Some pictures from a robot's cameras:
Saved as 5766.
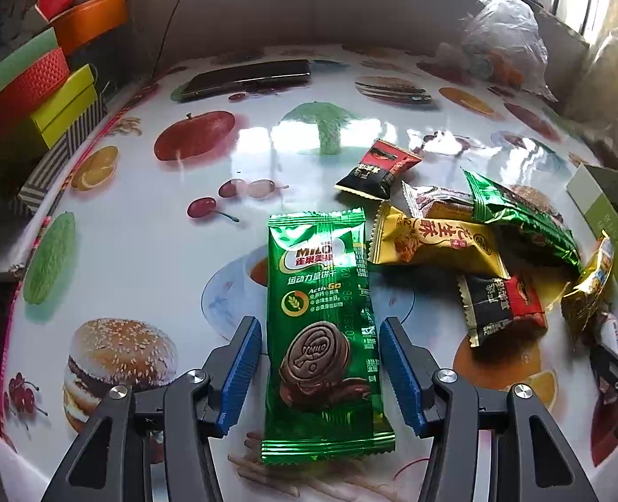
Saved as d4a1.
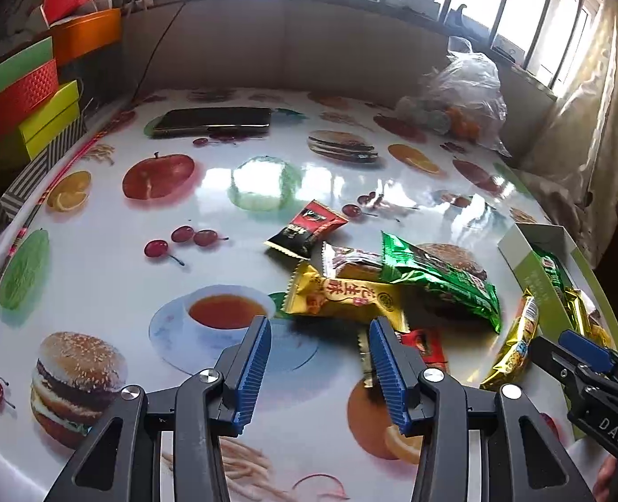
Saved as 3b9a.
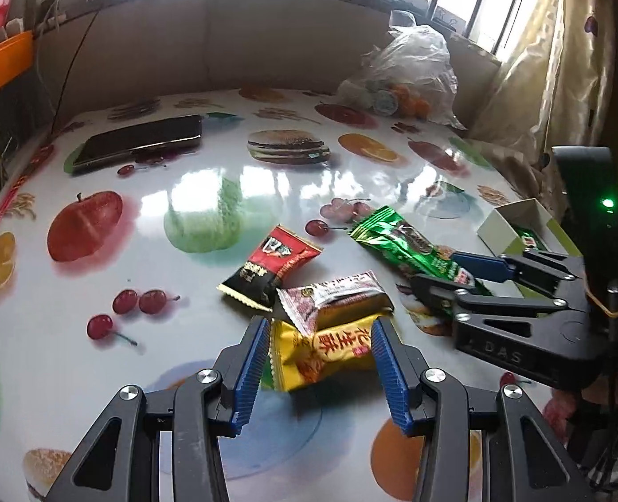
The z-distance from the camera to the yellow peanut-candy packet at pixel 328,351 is 13.1 cm.
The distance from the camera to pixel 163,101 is 34.4 cm.
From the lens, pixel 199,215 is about 20.1 cm away.
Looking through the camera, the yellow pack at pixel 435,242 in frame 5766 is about 12.9 cm away.
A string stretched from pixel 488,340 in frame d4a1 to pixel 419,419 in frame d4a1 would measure 16.7 cm.
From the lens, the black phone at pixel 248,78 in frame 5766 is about 27.7 cm away.
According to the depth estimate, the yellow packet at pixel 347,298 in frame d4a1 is 16.7 cm from the camera.
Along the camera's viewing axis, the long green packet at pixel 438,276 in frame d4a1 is 17.9 cm out.
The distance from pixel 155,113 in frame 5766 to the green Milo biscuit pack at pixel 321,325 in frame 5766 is 31.5 cm.
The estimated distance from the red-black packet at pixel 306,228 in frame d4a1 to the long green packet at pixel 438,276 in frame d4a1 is 10.5 cm.
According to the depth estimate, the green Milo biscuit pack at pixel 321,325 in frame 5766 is 10.9 cm from the camera.
